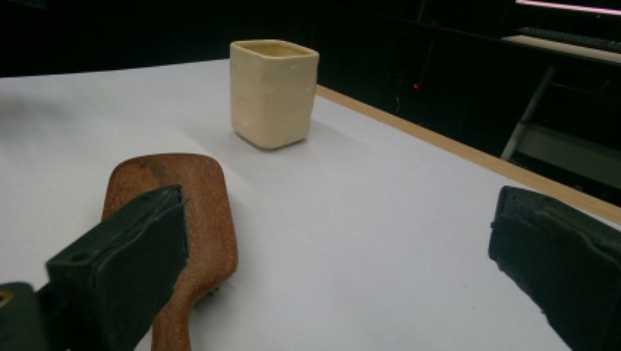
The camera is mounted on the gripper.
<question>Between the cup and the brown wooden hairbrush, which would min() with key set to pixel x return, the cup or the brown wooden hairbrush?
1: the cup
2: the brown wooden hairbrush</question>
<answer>2</answer>
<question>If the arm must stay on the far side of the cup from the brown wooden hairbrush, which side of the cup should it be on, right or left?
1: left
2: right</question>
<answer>2</answer>
